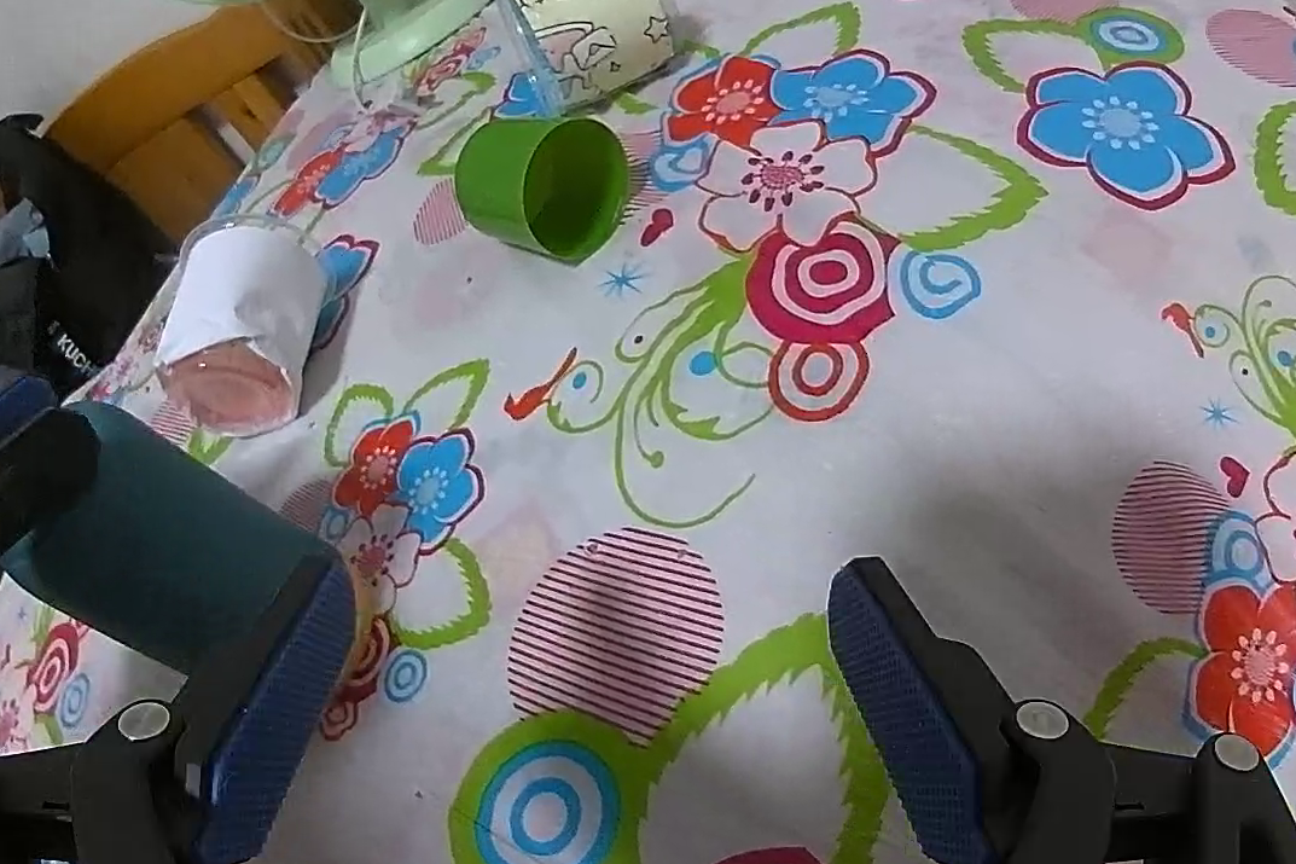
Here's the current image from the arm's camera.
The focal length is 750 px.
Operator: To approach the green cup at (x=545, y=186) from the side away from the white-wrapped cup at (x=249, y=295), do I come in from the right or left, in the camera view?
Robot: right
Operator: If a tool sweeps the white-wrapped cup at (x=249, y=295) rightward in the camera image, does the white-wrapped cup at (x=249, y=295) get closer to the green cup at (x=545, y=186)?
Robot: yes
